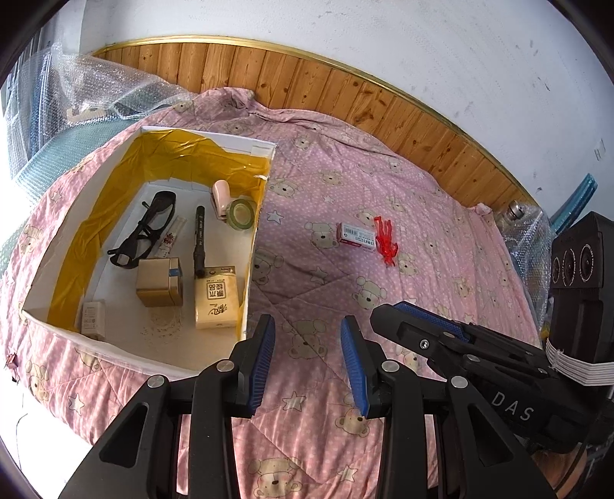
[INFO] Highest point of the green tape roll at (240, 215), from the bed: 33 millimetres
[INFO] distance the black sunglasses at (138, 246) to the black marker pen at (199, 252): 97 millimetres
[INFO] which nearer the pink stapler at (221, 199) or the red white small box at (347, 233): The pink stapler
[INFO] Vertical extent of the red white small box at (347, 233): 15 millimetres
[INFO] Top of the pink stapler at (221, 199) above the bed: 45 millimetres
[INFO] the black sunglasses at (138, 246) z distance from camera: 262 millimetres
